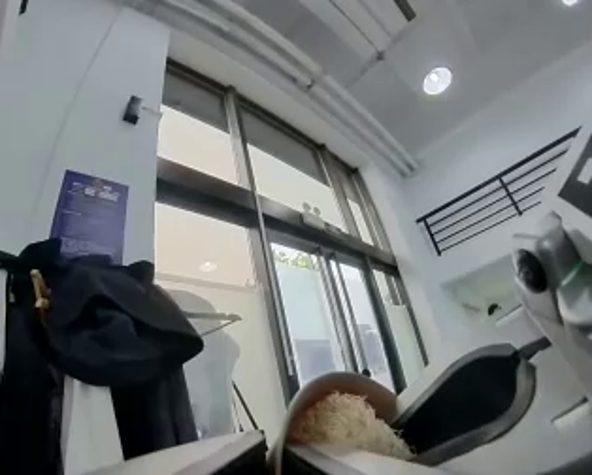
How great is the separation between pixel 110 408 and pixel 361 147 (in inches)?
204.89

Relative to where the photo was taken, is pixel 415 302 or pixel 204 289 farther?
pixel 415 302

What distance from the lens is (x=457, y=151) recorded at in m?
5.49

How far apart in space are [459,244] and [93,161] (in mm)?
5477

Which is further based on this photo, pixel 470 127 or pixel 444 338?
pixel 470 127

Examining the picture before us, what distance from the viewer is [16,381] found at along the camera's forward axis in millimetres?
363

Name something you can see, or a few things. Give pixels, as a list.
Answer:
- scrubber [344, 425]

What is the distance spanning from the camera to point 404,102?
5.24 meters

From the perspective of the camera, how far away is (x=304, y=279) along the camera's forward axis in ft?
8.40

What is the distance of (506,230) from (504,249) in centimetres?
33.6

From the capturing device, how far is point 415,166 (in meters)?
5.96

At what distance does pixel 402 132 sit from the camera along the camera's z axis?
5.77m

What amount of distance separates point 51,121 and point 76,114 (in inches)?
6.29

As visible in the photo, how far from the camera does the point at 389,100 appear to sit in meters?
5.15

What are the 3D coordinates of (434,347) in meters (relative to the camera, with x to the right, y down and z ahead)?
(1.962, 1.458, 3.570)

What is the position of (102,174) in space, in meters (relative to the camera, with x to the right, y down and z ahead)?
(-0.912, -0.339, 1.201)

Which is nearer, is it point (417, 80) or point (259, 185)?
point (259, 185)

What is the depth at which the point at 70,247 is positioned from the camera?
0.92 metres
